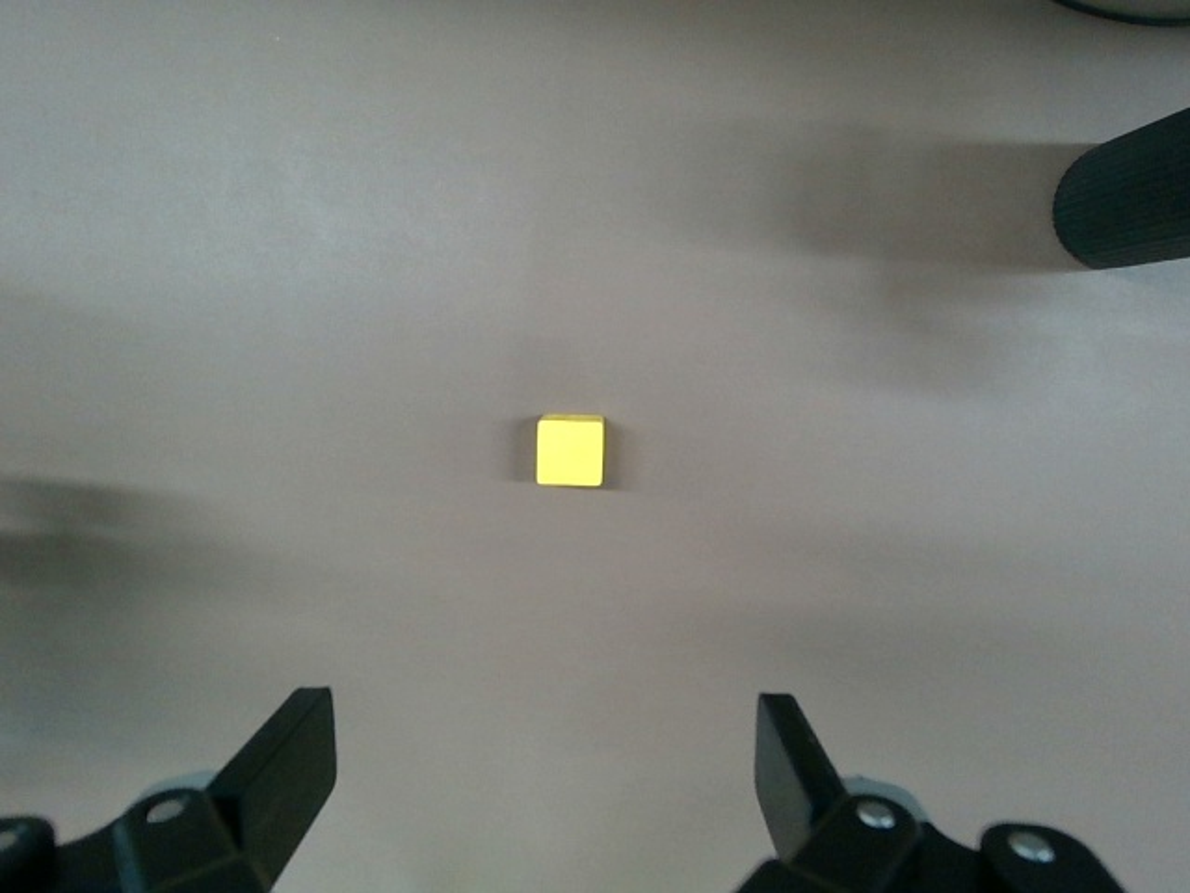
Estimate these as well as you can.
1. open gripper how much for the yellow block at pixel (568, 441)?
4.9 centimeters
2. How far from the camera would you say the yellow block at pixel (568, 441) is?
54.2 centimeters
